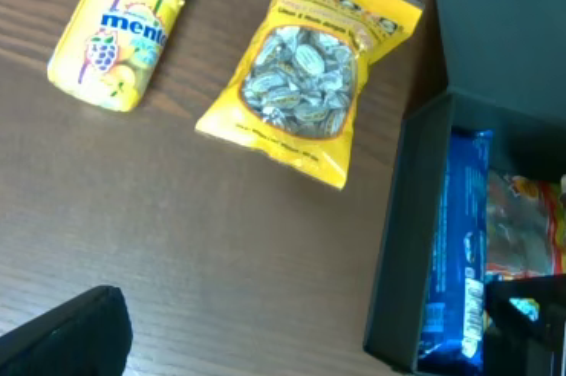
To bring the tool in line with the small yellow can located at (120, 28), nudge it left.
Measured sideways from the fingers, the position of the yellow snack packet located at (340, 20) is 0.9 centimeters to the left.
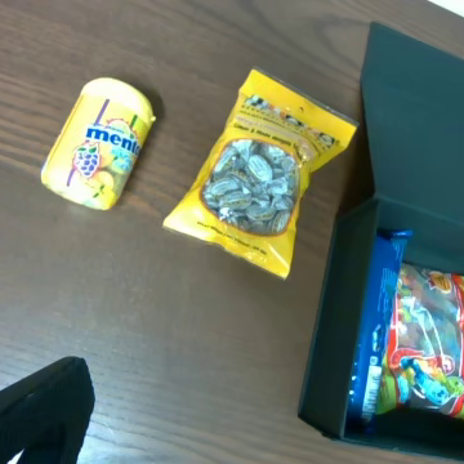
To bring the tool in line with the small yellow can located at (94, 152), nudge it left.
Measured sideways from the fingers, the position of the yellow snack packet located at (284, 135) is 0.3 centimeters to the right.
